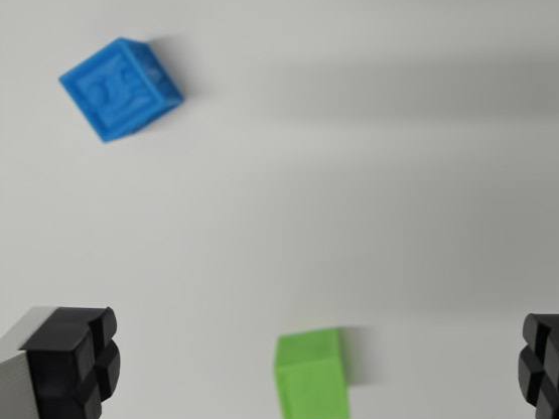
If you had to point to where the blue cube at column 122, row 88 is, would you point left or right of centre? left
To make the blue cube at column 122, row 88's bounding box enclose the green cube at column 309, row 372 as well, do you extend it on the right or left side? right
